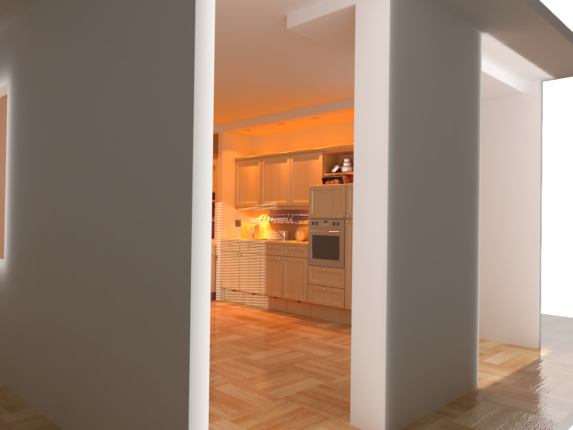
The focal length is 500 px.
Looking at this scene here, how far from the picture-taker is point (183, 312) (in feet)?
6.76

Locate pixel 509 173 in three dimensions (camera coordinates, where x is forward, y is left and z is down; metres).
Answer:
(5.19, -2.33, -0.44)

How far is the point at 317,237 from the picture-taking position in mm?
6248

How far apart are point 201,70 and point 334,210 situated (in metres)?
4.15

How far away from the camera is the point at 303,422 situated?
3079mm

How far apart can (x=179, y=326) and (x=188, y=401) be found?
0.30 metres

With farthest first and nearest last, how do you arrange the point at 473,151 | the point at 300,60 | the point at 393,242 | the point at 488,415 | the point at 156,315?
the point at 300,60
the point at 473,151
the point at 488,415
the point at 393,242
the point at 156,315

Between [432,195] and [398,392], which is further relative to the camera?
[432,195]

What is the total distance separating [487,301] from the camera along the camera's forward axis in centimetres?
533

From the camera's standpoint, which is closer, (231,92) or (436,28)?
(436,28)

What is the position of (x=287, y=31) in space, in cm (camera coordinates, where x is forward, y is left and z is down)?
(380, -1, -141)

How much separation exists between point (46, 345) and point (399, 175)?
2.43 meters

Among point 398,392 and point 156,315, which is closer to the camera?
point 156,315

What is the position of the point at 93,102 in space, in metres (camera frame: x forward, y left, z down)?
(2.70, 1.05, -0.61)

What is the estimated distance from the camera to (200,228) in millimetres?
2056

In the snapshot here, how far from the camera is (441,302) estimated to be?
336 centimetres

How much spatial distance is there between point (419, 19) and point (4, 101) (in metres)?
5.24

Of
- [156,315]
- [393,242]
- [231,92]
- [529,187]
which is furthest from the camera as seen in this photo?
[231,92]

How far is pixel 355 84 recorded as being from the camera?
3067mm

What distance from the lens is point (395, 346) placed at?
296 centimetres

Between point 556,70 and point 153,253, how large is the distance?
4263 millimetres

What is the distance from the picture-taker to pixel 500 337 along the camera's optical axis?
5218 mm

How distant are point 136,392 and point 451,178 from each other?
7.95ft
